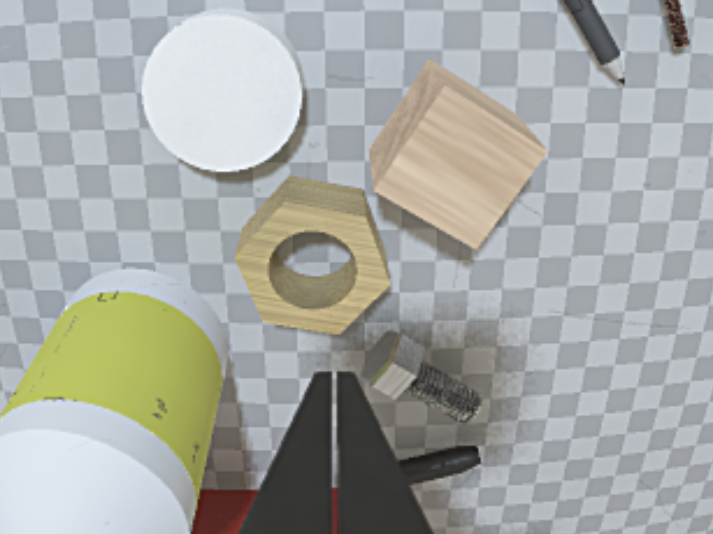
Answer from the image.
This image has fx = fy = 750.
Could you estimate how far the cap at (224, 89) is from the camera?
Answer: 19.1 centimetres
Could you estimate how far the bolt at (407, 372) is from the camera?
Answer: 22.7 centimetres
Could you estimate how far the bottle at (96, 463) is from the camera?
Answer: 15.8 centimetres
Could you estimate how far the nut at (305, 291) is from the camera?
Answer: 22.3 centimetres
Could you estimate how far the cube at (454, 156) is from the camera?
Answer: 18.2 centimetres
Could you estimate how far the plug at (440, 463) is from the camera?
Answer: 25.9 centimetres
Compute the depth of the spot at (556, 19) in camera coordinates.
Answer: 19.7 centimetres
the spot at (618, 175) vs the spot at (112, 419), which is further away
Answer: the spot at (618, 175)
